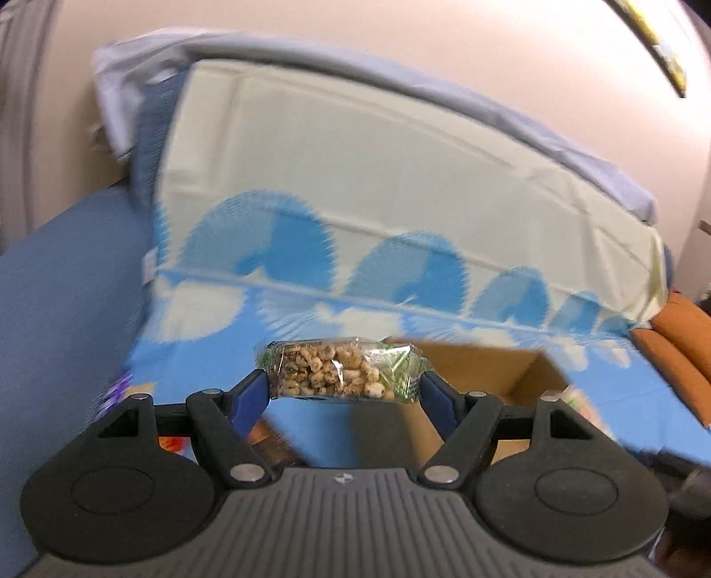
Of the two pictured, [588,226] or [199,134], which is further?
[588,226]

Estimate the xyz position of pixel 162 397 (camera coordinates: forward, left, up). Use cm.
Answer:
(36.1, 23.5, -12.6)

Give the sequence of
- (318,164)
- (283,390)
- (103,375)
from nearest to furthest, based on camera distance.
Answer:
(283,390) → (103,375) → (318,164)

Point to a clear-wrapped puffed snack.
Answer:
(340, 368)

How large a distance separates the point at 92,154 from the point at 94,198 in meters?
0.281

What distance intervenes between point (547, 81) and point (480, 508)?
1029 millimetres

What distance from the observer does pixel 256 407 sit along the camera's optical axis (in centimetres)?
11.5

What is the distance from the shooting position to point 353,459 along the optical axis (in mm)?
371

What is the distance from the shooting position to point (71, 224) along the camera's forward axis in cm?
33.0

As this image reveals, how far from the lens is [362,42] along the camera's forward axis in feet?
1.829

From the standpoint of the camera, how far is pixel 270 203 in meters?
0.533

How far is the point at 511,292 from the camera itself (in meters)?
0.733

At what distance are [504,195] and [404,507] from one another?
72.5cm

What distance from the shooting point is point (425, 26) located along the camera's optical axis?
55.1 centimetres

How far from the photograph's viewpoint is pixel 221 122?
0.464 metres

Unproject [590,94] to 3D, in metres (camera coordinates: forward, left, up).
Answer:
(0.677, -0.767, 0.643)

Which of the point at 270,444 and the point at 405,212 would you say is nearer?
the point at 270,444

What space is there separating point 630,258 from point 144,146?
1399 millimetres

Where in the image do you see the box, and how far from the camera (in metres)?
[497,377], 0.460 metres
